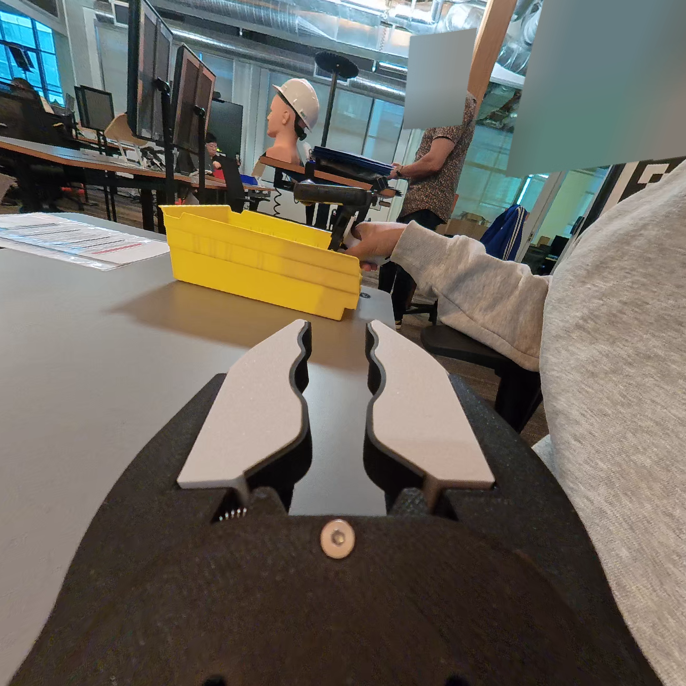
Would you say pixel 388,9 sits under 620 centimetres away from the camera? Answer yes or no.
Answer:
Yes.
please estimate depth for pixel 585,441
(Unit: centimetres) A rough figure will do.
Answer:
Roughly 18 centimetres.
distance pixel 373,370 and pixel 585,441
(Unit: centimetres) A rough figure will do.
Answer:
Roughly 17 centimetres.
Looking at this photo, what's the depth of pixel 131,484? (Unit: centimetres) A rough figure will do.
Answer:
Roughly 6 centimetres.
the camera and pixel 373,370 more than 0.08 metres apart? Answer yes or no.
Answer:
Yes.
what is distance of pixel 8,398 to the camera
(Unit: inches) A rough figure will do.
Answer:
Roughly 8 inches.
